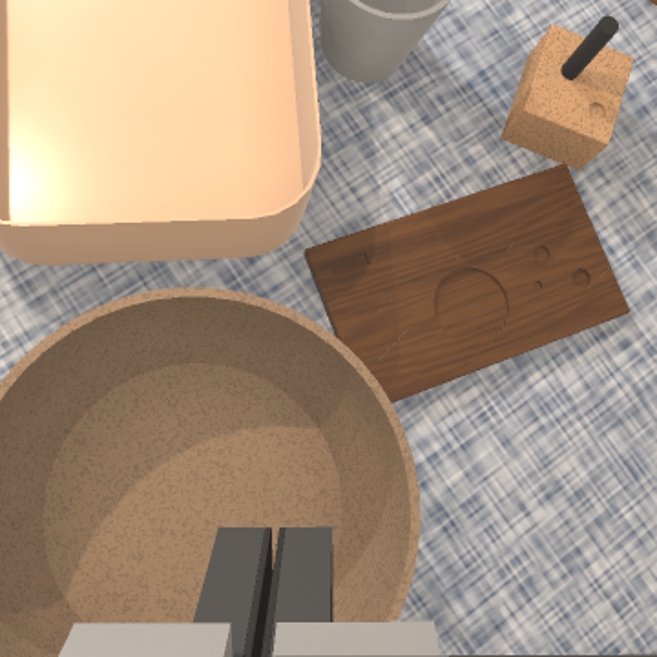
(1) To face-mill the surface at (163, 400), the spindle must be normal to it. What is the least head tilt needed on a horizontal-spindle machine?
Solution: 90 degrees
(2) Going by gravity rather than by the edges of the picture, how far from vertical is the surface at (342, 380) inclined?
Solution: 6 degrees
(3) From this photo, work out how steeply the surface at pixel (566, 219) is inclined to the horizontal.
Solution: 0 degrees
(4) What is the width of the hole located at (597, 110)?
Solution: 1.1 centimetres
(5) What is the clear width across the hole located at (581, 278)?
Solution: 1.2 centimetres
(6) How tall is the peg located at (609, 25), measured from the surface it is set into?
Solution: 5.1 centimetres
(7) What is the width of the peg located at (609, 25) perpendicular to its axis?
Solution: 1.1 centimetres
